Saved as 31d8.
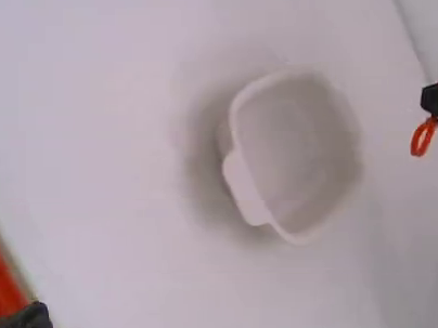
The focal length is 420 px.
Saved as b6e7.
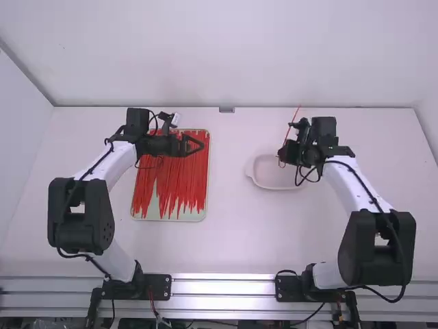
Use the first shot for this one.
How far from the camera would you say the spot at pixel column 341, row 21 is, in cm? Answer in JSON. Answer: {"result_cm": 63.3}
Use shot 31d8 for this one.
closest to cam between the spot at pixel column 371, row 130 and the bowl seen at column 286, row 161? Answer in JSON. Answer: {"result": "bowl seen at column 286, row 161"}
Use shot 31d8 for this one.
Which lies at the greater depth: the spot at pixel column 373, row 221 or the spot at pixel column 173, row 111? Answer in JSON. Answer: {"result": "spot at pixel column 373, row 221"}
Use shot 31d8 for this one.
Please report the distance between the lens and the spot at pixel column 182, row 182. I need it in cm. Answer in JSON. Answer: {"result_cm": 33.5}
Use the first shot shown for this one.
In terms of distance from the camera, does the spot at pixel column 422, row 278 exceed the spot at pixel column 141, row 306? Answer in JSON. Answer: {"result": true}
